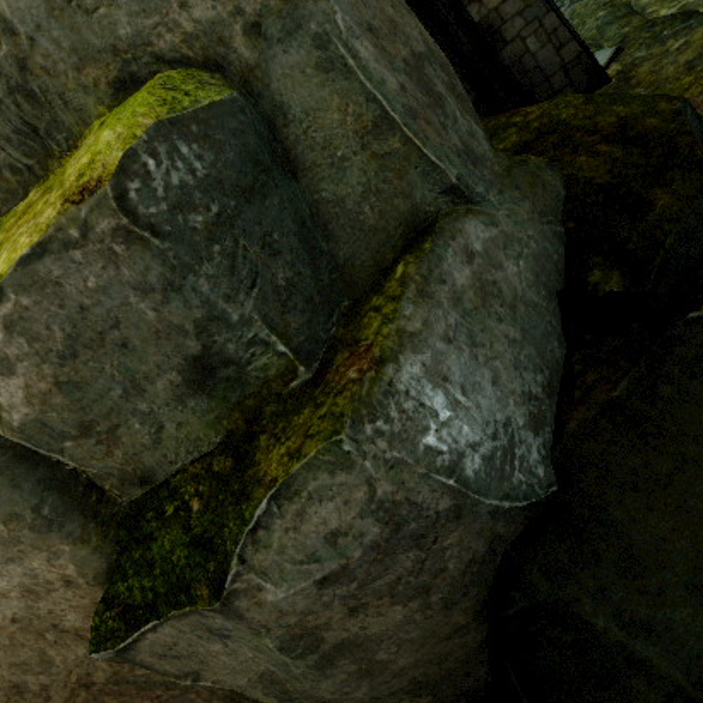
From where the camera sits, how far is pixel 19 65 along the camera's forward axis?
116 inches

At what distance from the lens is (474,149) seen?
364cm

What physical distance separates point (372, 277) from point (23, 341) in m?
1.76

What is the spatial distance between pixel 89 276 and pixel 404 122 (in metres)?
1.85

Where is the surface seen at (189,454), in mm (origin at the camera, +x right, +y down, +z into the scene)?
(-826, 525, 2991)

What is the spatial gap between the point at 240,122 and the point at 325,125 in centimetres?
53

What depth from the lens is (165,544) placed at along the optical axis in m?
2.98

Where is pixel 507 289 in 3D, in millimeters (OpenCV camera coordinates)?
(974, -386, 3293)

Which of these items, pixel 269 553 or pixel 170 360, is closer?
pixel 269 553

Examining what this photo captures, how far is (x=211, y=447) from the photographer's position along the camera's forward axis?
2935 mm

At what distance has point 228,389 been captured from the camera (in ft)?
9.45

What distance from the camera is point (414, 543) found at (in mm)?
2673

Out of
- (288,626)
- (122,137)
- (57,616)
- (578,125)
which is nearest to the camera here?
(122,137)

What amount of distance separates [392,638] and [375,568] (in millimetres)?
623

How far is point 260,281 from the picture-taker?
2.81 metres

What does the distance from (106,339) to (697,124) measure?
180 inches

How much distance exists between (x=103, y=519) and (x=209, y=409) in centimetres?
99

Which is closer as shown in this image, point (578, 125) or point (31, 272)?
point (31, 272)

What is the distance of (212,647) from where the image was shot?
9.82ft

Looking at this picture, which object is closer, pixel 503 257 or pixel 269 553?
pixel 269 553

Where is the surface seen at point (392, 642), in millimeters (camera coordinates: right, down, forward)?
(239, 1567, 3045)

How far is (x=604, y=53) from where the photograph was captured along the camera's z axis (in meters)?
11.1

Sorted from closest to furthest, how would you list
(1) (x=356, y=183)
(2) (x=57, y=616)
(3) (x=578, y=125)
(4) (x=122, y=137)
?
(4) (x=122, y=137), (1) (x=356, y=183), (2) (x=57, y=616), (3) (x=578, y=125)
